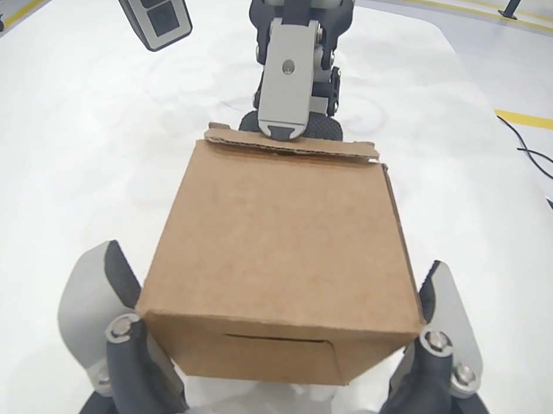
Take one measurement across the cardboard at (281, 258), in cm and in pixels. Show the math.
Actual span ≈ 8.4 cm
Endpoints: (158, 243), (412, 275)
Span in the image = √((412 - 158)² + (275 - 243)²) = 256 px
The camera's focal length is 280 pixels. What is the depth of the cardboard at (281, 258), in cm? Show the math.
Depth = focal length × actual span / span in the image = 280 × 8.4 / 256 = 9.2 cm
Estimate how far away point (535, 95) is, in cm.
160.5
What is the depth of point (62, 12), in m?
0.34
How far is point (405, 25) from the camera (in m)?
0.44
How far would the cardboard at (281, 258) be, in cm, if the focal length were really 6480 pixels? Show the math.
Depth = focal length × actual span / span in the image = 6480 × 8.4 / 256 = 212.6 cm
